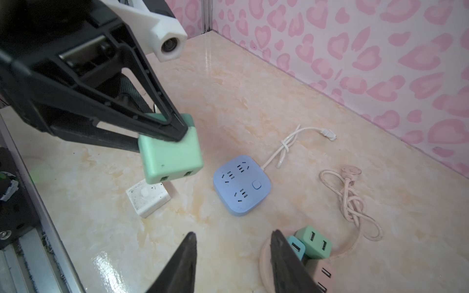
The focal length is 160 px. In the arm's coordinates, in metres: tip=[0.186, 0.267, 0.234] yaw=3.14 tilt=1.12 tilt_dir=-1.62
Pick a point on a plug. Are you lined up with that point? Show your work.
Plug: at (170, 157)
Where the gripper would land if it went straight down: (219, 267)
Error right in the image ≈ -0.044 m
Error up in the image ≈ 0.049 m
Image right, in the arm's axes = (cos(yaw), sin(yaw)) = (cos(3.14), sin(3.14)) = (-1.000, 0.002)
Image up, in the arm's axes = (-sin(yaw), cos(yaw)) = (-0.002, -1.000)
Move = error right * image right + error up * image up = -0.044 * (-1.000, 0.002) + 0.049 * (-0.002, -1.000) = (0.044, -0.049) m
Target = tip + move = (0.186, 0.267) + (0.044, -0.049) = (0.230, 0.218) m
Distance to move = sqrt(0.044^2 + (-0.049)^2) = 0.066 m
Lined up (within 0.02 m)? 0.066 >= 0.02, so no
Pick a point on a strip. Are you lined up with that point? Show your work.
Strip: at (241, 185)
Where the gripper would land if it went straight down: (219, 267)
Error right in the image ≈ 0.036 m
Error up in the image ≈ 0.120 m
Image right, in the arm's axes = (cos(yaw), sin(yaw)) = (cos(3.14), sin(3.14)) = (-1.000, 0.002)
Image up, in the arm's axes = (-sin(yaw), cos(yaw)) = (-0.002, -1.000)
Move = error right * image right + error up * image up = 0.036 * (-1.000, 0.002) + 0.120 * (-0.002, -1.000) = (-0.036, -0.120) m
Target = tip + move = (0.186, 0.267) + (-0.036, -0.120) = (0.150, 0.147) m
Distance to move = sqrt((-0.036)^2 + (-0.120)^2) = 0.125 m
Lined up (within 0.02 m)? 0.125 >= 0.02, so no
